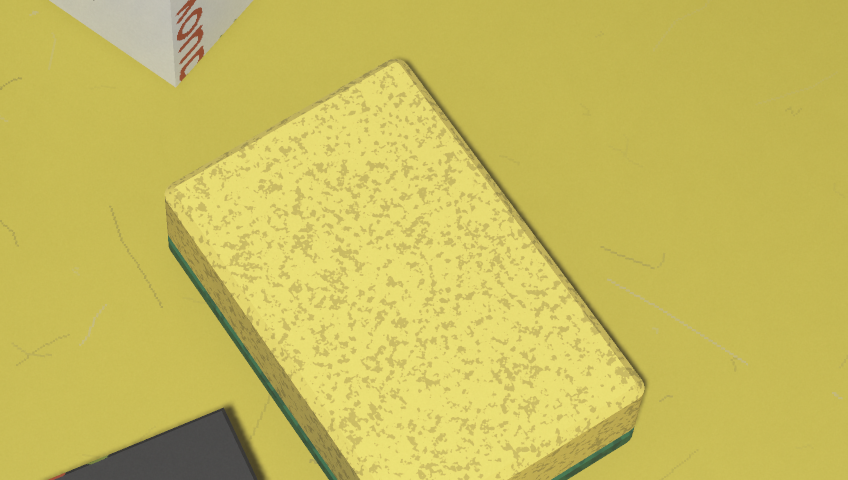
Q1. distance the surface at column 18, row 375 and the sponge seen at column 399, row 296
(A) 85 millimetres
(B) 25 millimetres
(C) 157 millimetres
(D) 46 millimetres
A1. (A) 85 millimetres

Q2. In this picture, how far from the camera is the sponge seen at column 399, row 296?
(A) 1250 millimetres
(B) 660 millimetres
(C) 2367 millimetres
A2. (B) 660 millimetres

Q3. Range to the surface at column 18, row 375?
(A) 449 millimetres
(B) 679 millimetres
(C) 1026 millimetres
A3. (B) 679 millimetres

Q4. The surface at column 388, row 189 is how far from the surface at column 190, row 449?
(A) 73 millimetres
(B) 300 millimetres
(C) 36 millimetres
(D) 149 millimetres
A4. (A) 73 millimetres

Q5. Estimate depth: the surface at column 38, row 3.
(A) 132 millimetres
(B) 232 millimetres
(C) 408 millimetres
(D) 717 millimetres
A5. (D) 717 millimetres

